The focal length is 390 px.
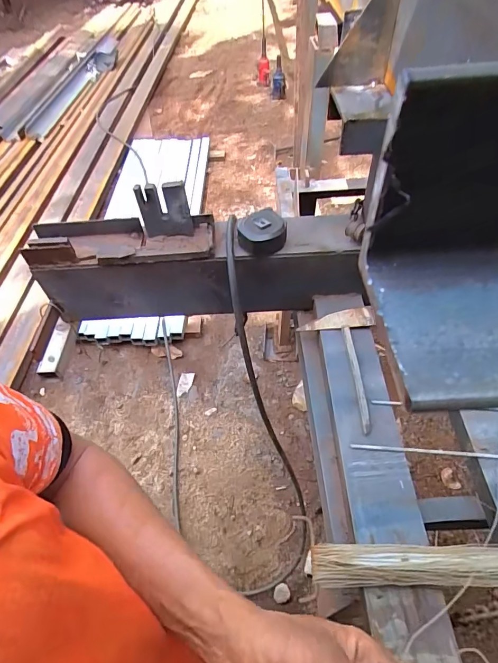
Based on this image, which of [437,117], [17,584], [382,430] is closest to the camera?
[437,117]

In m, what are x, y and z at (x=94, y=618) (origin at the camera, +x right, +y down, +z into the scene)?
(-0.094, 0.174, 0.236)

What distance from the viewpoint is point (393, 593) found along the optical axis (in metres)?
0.49

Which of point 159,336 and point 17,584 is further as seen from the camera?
point 159,336

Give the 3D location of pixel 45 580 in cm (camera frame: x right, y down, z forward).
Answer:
(-10.8, 13.2, 20.7)

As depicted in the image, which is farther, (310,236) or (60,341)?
(60,341)

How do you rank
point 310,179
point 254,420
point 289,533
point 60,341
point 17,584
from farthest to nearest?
point 254,420 > point 289,533 > point 310,179 > point 60,341 > point 17,584

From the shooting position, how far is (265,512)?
1.34 metres

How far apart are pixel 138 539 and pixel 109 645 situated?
91 mm

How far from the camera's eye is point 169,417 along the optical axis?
157.0 centimetres

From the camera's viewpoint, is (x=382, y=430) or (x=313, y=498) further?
(x=313, y=498)

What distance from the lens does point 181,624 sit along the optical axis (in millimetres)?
294

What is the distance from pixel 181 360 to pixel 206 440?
0.40 metres

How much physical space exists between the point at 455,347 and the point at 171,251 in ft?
2.19

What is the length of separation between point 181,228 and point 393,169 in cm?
67.2

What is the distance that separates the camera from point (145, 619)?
0.29m

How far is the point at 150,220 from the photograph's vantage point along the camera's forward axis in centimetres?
70.9

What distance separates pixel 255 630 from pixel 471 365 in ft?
0.89

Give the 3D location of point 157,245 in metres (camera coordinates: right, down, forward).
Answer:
(-0.169, -0.159, 0.724)

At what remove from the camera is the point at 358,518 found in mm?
551

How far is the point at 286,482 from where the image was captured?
1396 millimetres

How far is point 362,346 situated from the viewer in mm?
715

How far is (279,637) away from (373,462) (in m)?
0.38
